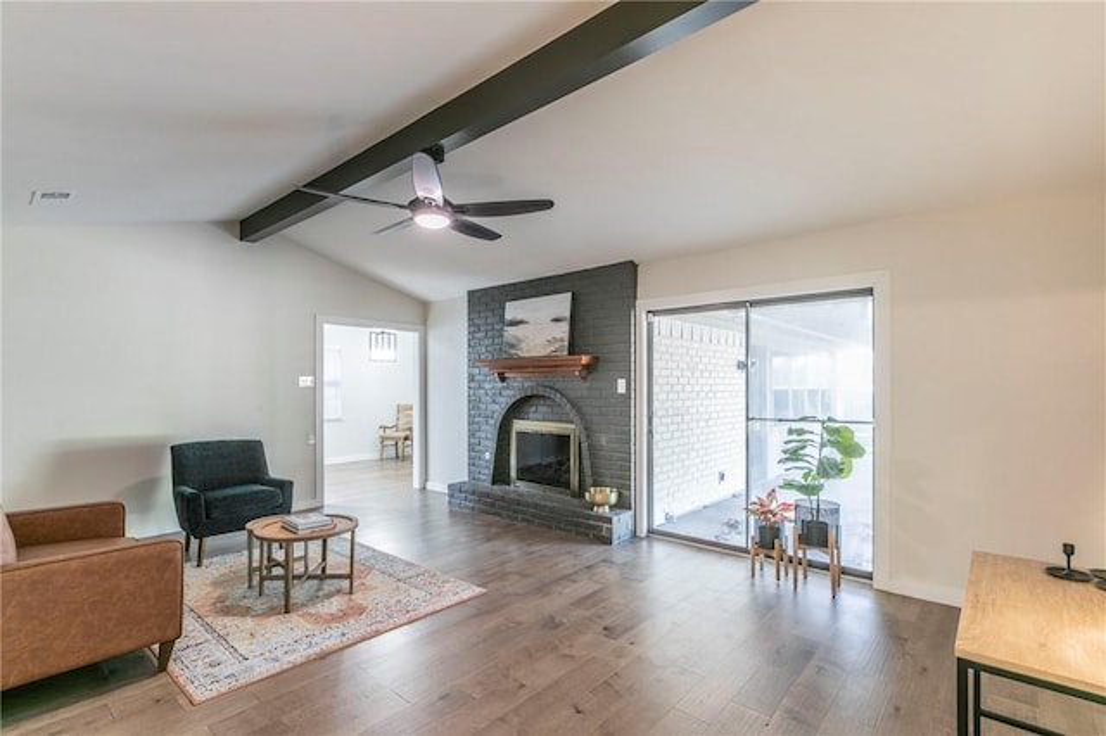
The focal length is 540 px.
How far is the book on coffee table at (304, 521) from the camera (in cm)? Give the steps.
Opposite edges: (282, 525), (333, 520)
Actual size: about 32.5 cm
Apparent size = sqrt((333 - 282)^2 + (525 - 520)^2) = 51 px
Distance = focal length * actual size / apparent size = 540 * 32.5 / 51 = 344.1 cm
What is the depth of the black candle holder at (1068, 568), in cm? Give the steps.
Opposite edges: (1045, 573), (1091, 573)
Actual size: about 18.2 cm
Apparent size = 1091 - 1045 = 46 px
Distance = focal length * actual size / apparent size = 540 * 18.2 / 46 = 213.7 cm
